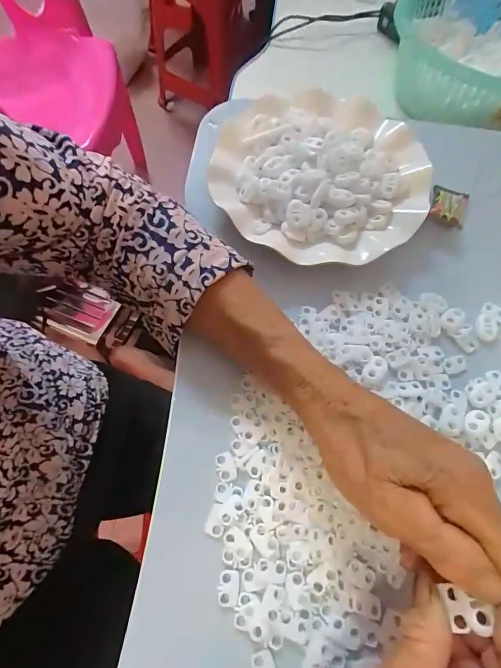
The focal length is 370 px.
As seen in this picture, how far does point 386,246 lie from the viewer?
0.286m

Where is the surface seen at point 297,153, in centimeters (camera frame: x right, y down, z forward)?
(4.1, -15.8, 32.0)

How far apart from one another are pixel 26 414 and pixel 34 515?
3.37 inches

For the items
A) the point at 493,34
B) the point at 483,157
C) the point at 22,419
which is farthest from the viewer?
the point at 493,34

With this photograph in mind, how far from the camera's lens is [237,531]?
225mm

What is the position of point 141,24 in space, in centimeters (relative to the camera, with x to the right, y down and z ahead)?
(-52.5, -149.3, 176.0)

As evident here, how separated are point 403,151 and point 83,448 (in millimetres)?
419

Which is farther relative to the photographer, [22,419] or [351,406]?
[22,419]

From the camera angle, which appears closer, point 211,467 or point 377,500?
point 377,500

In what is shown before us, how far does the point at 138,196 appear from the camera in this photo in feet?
0.835

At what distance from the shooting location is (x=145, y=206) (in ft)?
0.827

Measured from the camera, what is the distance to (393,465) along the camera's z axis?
0.170 metres

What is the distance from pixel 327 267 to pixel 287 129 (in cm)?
14.8

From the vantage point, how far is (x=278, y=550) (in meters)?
0.222

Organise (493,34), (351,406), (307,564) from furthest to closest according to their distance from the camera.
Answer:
(493,34), (307,564), (351,406)

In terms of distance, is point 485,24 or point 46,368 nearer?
point 46,368

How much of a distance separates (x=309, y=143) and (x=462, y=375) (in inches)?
9.02

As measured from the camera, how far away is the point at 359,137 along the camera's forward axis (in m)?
0.333

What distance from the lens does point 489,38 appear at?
0.497 m

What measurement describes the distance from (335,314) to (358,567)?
6.67 inches

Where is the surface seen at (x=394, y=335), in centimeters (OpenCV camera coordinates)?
(11.0, 0.1, 27.9)

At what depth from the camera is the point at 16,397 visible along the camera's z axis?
31.0cm

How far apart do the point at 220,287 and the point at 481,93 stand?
394 millimetres
